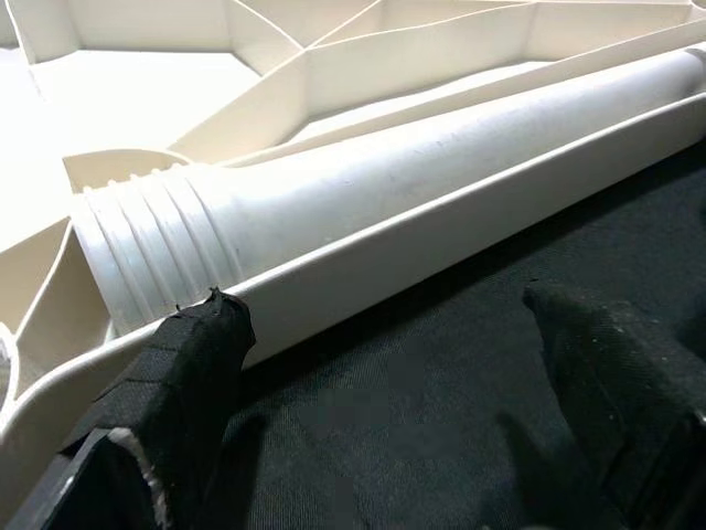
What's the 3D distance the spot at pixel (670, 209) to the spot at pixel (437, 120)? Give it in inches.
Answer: 5 in
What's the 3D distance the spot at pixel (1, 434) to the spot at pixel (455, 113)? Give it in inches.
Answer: 6 in
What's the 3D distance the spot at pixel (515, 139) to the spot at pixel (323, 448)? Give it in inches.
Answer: 5 in
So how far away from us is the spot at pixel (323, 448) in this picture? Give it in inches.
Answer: 5 in
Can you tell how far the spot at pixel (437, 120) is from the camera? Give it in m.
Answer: 0.17 m
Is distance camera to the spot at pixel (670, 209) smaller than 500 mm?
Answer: yes
